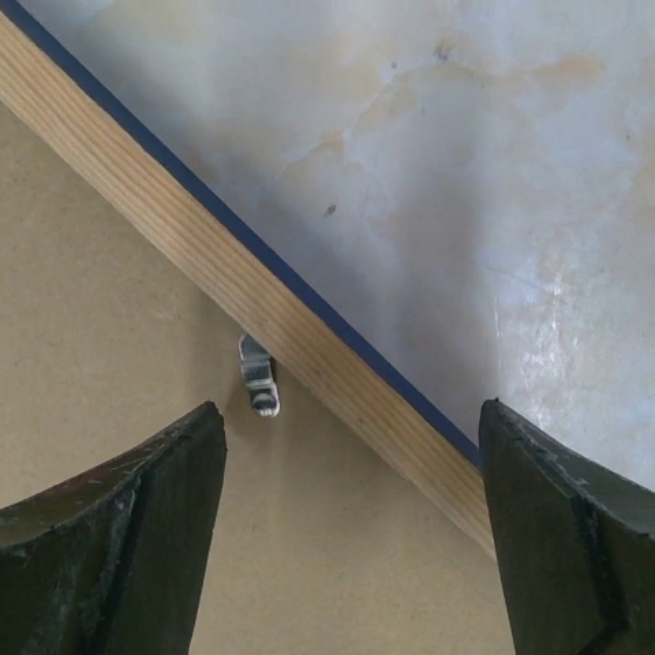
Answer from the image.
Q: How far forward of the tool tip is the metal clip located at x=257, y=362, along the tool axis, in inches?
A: ~0.6 in
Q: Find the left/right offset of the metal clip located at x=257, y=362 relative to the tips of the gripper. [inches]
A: left: 1.0 in
